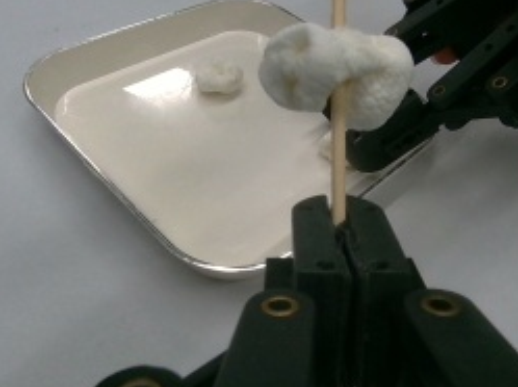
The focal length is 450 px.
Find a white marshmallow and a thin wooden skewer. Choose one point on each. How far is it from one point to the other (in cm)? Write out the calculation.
White marshmallow: pixel (217, 73), depth ≈ 22.0 cm
Thin wooden skewer: pixel (338, 98), depth ≈ 10.3 cm
Difference across the image ≈ 6.1 cm
Depth difference = 22.0 - 10.3 = 11.7 cm
Straight-line distance = √(difference across the image² + depth difference²) = √(6.1² + 11.7²) = 13.2 cm
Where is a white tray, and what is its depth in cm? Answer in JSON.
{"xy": [209, 161], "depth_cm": 19.9}
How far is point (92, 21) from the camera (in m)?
0.260
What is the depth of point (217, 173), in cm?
19.5
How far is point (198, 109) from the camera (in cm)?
22.0
